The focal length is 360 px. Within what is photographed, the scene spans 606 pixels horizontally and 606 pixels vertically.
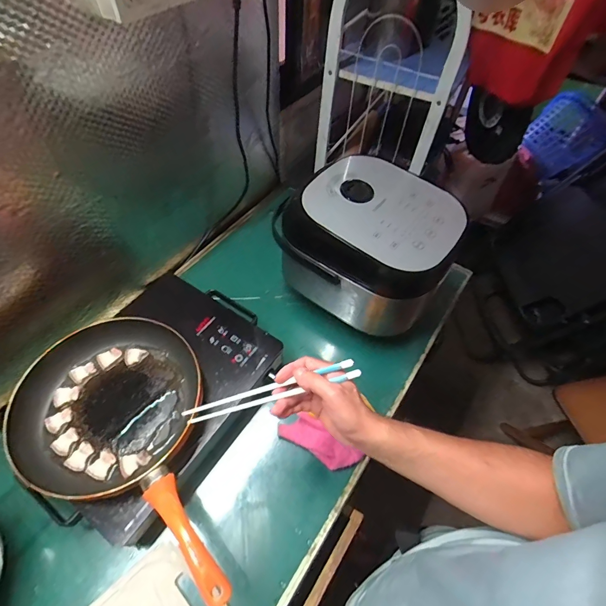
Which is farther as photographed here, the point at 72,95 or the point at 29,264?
the point at 29,264

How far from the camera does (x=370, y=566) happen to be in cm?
92.9

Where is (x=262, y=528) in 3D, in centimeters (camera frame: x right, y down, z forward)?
(-6.5, 36.3, 58.2)

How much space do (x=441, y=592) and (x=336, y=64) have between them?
0.991 meters

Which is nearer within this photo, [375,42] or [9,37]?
[9,37]

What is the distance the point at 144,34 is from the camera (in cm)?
56.9

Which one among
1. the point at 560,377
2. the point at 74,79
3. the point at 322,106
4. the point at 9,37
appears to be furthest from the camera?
the point at 560,377

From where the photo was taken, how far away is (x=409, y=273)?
58.4cm

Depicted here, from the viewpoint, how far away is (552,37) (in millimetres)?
720

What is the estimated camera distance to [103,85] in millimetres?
553

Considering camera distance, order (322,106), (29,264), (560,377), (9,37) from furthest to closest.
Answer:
1. (560,377)
2. (322,106)
3. (29,264)
4. (9,37)

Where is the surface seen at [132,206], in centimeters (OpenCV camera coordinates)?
(-34.3, -19.5, 72.8)

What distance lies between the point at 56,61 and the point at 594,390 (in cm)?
157.8

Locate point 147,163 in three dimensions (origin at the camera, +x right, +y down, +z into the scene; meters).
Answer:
(-0.298, -0.268, 0.694)

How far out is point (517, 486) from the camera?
0.388 metres

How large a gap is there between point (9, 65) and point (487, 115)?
116.2 centimetres

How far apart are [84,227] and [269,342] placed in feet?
1.269

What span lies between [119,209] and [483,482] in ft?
2.360

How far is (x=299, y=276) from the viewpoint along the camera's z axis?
0.731 meters

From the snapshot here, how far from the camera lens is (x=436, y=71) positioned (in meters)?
0.783

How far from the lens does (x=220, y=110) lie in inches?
30.46

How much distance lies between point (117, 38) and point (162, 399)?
562mm
